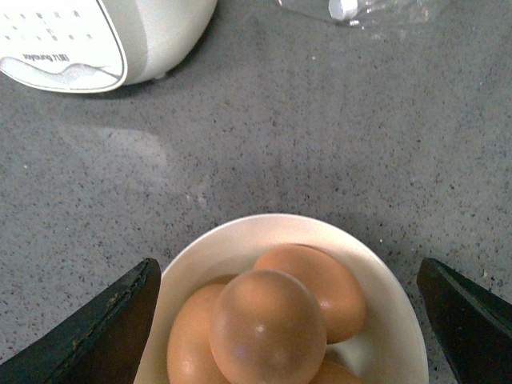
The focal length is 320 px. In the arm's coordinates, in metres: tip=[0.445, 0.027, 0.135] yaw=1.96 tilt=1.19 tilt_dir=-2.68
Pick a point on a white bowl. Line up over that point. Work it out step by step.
White bowl: at (225, 255)
Where the gripper would land: (282, 272)
Gap right in the image: about -0.031 m
Gap up in the image: about 0.030 m
Image right, in the arm's axes = (cos(yaw), sin(yaw)) = (cos(1.96), sin(1.96)) = (-0.379, 0.925)
Image up, in the arm's axes = (-sin(yaw), cos(yaw)) = (-0.925, -0.379)
Move = gap right * image right + gap up * image up = -0.031 * (-0.379, 0.925) + 0.030 * (-0.925, -0.379) = (-0.016, -0.040) m
Goal = tip + move = (0.445, 0.027) + (-0.016, -0.040) = (0.429, -0.013) m
Distance to move = sqrt((-0.016)^2 + (-0.040)^2) = 0.043 m
Lined up already (within 0.02 m)? 0.043 >= 0.02, so no
